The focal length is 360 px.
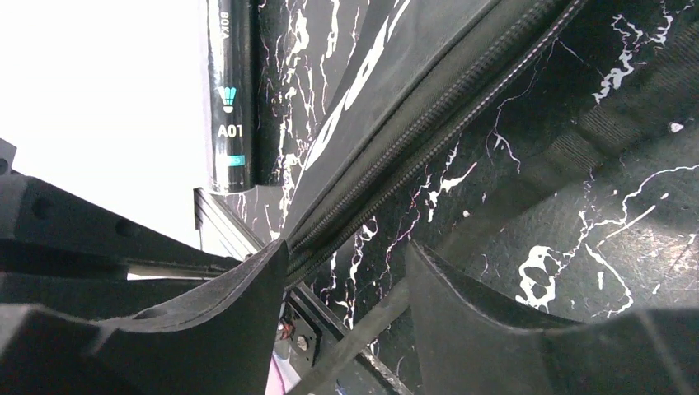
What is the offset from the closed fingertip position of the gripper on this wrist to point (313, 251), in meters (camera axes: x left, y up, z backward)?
(0.014, -0.002, -0.007)

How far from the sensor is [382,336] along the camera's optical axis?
1.175ft

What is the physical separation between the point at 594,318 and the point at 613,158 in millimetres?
96

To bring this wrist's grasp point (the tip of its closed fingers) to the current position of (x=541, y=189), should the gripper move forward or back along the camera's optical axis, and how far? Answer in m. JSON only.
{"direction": "forward", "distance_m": 0.071}

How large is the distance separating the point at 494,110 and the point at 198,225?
671mm

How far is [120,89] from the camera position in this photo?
1.796ft

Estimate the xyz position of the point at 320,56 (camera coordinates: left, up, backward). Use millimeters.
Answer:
(30, 145, -356)

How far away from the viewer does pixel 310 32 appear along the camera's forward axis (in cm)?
36.1

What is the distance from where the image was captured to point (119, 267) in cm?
15.0

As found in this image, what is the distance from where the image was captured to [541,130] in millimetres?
214

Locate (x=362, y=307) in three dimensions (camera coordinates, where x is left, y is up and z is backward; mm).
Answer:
(-13, -113, -378)

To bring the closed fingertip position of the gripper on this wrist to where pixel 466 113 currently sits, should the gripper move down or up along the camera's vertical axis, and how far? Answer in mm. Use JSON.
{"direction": "up", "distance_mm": 47}

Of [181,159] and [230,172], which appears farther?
[181,159]

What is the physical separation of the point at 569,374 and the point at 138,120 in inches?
26.63

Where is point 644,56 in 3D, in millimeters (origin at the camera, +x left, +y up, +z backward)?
(-144, 71, -172)

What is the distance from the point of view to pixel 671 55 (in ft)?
0.542

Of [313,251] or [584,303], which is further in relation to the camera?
[584,303]

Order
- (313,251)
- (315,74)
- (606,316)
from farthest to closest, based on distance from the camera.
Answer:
(315,74), (606,316), (313,251)

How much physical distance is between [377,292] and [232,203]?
34.1 cm

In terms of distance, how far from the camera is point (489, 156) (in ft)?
0.792

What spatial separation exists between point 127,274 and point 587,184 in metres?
0.240

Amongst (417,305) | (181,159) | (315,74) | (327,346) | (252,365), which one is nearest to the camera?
(252,365)

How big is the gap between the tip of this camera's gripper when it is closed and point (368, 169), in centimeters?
4.0

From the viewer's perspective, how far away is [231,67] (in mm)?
424

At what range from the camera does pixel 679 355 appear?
0.100 feet

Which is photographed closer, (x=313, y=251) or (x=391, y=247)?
(x=313, y=251)

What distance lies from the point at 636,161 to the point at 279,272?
0.615 ft
